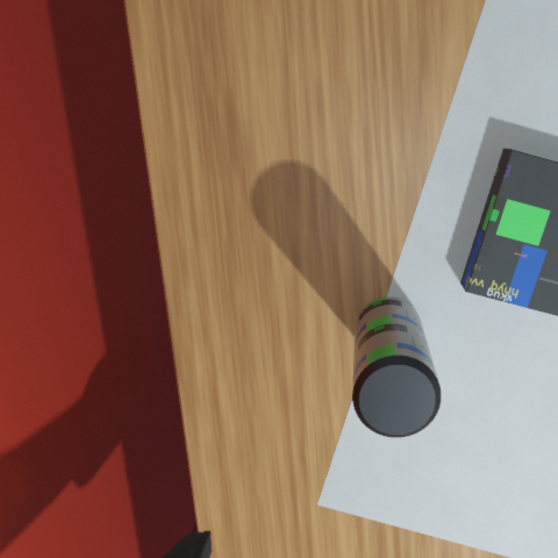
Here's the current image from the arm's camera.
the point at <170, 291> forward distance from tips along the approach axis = 368 millimeters
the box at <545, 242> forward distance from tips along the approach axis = 337 millimeters
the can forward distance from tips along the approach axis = 233 millimeters
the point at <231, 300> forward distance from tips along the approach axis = 368 millimeters
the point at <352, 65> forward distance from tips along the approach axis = 361 millimeters
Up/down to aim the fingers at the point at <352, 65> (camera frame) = up
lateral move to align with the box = right by 124 millimeters
